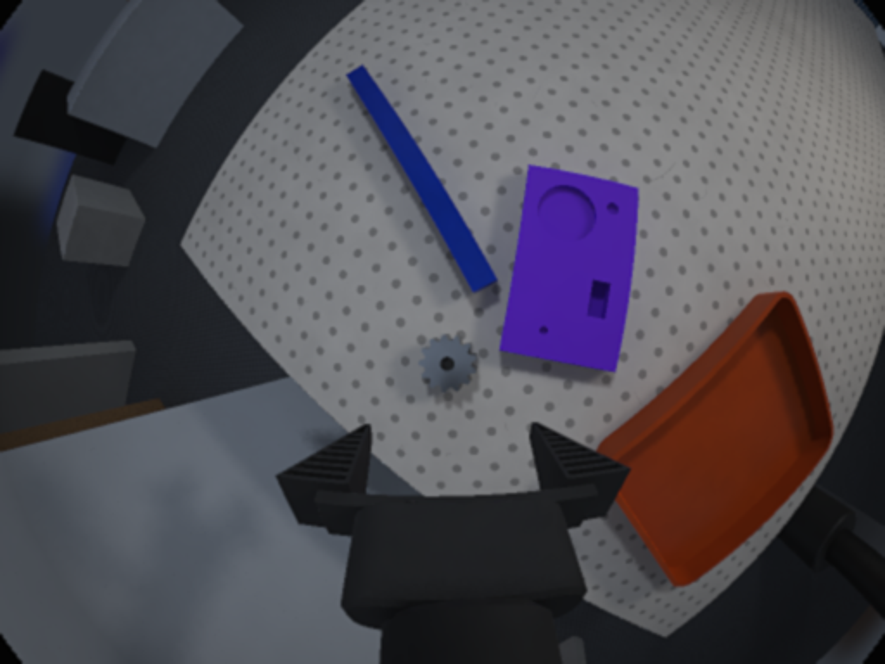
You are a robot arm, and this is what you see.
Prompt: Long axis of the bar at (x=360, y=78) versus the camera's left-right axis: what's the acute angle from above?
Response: 62 degrees.

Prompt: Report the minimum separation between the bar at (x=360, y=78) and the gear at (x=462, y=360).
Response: 30mm.

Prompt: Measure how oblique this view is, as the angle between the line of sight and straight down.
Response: 12 degrees.

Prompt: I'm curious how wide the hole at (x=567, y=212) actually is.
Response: 40mm.

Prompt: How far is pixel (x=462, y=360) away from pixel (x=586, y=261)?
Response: 103mm.

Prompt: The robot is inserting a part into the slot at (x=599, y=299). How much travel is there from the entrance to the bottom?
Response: 11mm.

